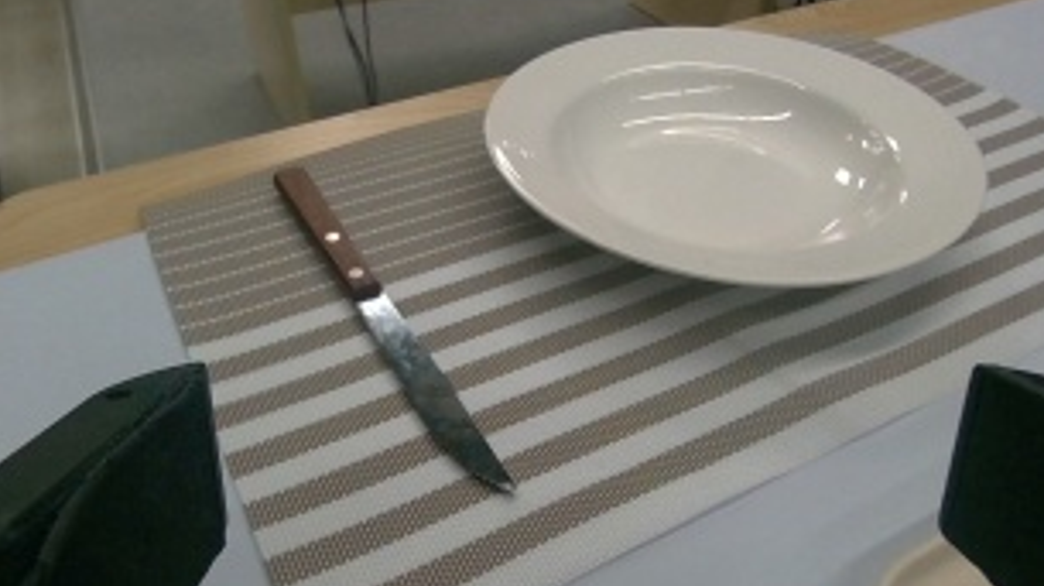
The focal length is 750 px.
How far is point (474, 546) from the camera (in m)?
0.226
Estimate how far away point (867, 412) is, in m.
0.261
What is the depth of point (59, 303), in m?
0.303
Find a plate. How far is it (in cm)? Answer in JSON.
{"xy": [747, 162], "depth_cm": 35.8}
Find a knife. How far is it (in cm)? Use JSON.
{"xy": [429, 392], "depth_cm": 26.4}
